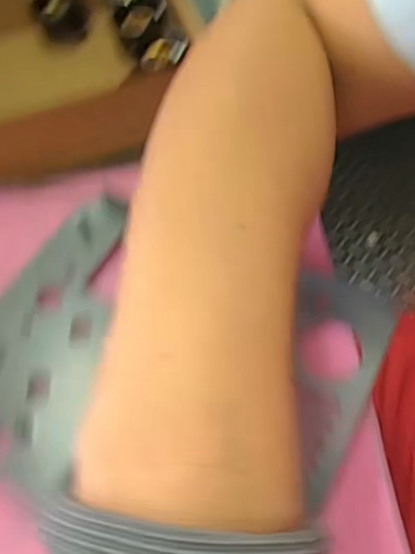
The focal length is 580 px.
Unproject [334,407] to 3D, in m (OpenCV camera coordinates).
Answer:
(0.059, 0.060, 0.265)

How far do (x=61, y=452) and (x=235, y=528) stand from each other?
16.5 cm

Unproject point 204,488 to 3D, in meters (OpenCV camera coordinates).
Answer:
(0.000, 0.044, 0.121)

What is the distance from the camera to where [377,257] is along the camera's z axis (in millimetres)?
1231

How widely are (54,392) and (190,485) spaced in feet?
0.58

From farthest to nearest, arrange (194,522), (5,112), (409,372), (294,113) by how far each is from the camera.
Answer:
(5,112), (409,372), (294,113), (194,522)

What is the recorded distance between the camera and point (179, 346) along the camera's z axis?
142 millimetres

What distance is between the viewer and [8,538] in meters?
0.25

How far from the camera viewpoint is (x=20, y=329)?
0.30m

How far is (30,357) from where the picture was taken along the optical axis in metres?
0.29

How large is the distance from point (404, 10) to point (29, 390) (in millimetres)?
231

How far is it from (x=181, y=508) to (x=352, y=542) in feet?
0.45

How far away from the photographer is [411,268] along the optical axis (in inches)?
46.89

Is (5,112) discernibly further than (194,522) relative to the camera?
Yes

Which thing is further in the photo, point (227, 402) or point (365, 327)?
point (365, 327)

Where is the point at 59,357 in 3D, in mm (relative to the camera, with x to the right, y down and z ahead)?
(-72, 40, 294)

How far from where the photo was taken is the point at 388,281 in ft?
3.88

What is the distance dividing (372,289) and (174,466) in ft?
3.71

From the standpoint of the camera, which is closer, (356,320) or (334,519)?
(334,519)

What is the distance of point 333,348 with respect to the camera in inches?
11.03

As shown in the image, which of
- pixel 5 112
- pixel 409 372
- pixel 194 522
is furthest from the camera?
pixel 5 112

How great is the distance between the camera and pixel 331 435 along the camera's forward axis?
25.8 cm

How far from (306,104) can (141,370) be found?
0.472 feet
